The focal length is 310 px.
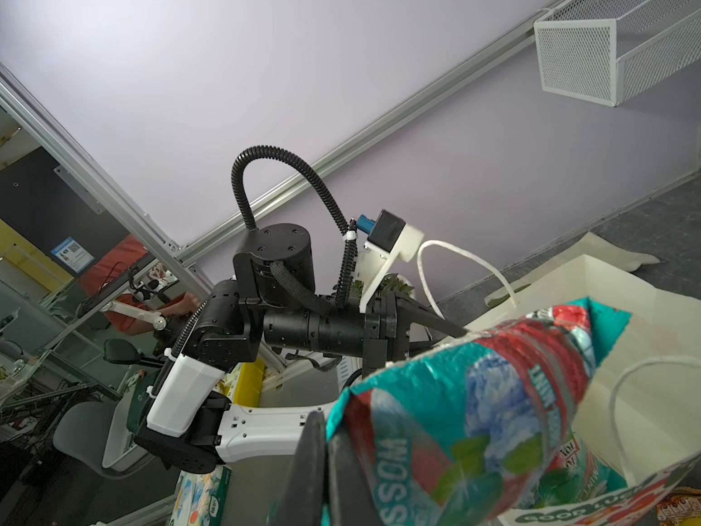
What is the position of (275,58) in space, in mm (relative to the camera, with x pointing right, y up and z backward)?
(-122, 308, -473)

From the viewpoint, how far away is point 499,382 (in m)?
0.10

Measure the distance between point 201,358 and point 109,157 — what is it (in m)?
0.43

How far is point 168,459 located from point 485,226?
68.1 cm

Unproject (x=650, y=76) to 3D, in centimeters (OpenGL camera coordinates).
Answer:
(37.1, 21.9, -41.0)

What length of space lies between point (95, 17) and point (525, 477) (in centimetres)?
67.1

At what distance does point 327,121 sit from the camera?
53.2 cm

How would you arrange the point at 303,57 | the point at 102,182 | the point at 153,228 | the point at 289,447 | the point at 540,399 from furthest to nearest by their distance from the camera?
the point at 153,228 > the point at 102,182 > the point at 303,57 > the point at 289,447 > the point at 540,399

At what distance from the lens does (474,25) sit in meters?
0.49

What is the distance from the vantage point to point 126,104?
473 millimetres

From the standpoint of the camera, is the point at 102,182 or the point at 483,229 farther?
the point at 483,229

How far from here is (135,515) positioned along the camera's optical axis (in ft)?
2.26

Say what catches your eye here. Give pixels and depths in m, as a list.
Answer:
- teal-white pack (472,407): 0.097 m

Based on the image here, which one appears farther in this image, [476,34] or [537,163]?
[537,163]

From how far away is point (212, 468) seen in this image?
43.8 centimetres

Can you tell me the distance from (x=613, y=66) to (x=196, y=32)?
0.57m

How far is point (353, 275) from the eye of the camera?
304mm

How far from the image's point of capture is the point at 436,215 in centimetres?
64.6
